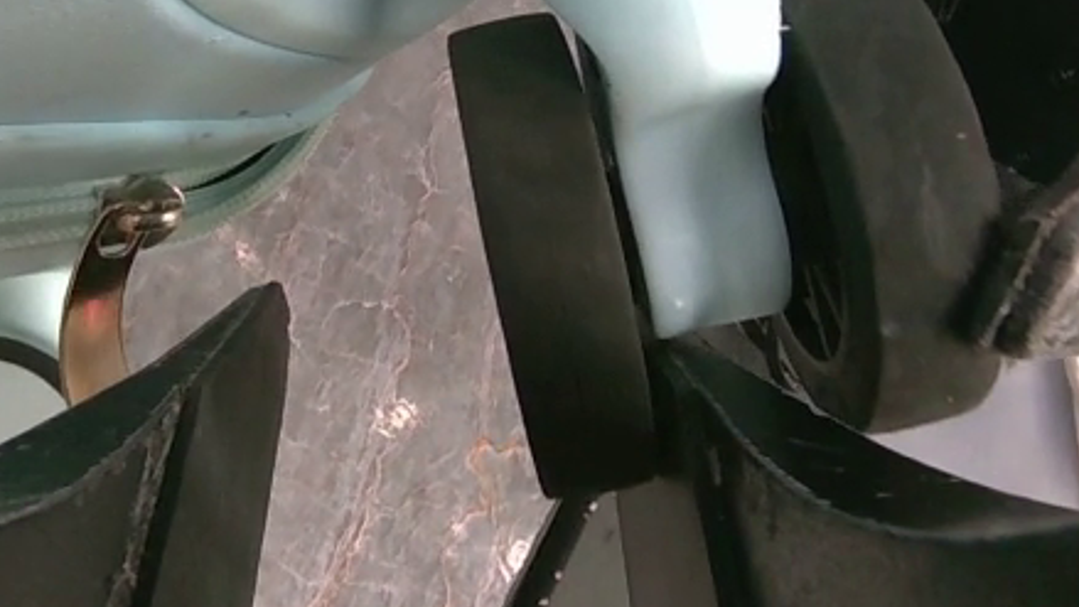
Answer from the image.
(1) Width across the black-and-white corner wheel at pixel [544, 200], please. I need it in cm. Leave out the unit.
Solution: 1.4
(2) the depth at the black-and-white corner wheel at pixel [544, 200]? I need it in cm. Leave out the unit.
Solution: 9.9
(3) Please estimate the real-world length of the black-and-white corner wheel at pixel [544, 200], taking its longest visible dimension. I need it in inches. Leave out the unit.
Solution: 2.0
